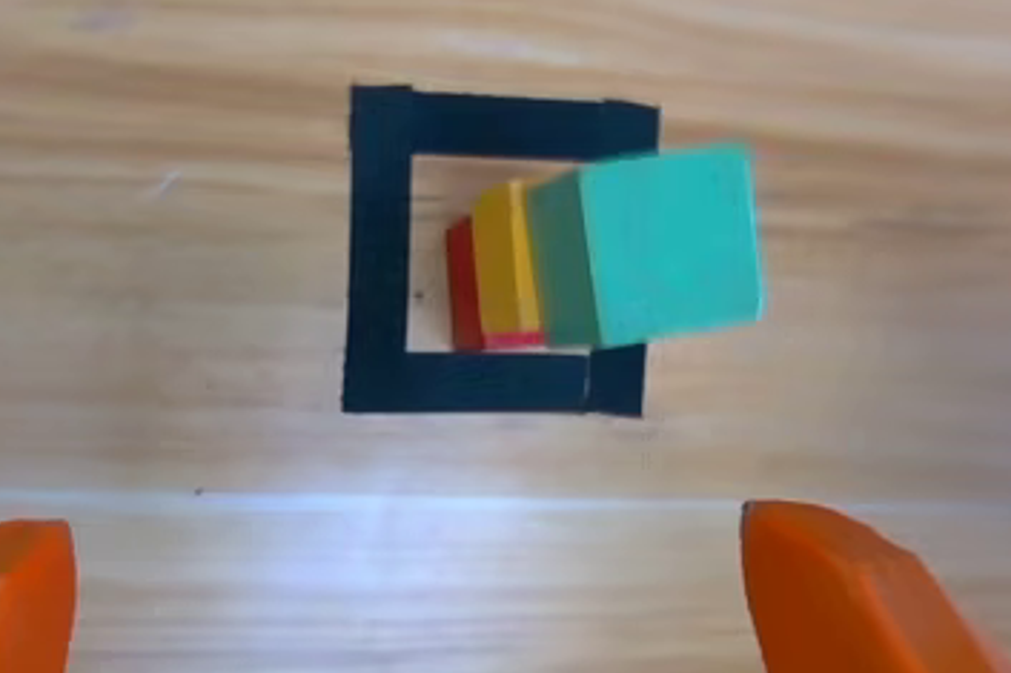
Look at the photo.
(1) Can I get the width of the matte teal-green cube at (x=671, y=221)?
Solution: Best guess: 1.6 in.
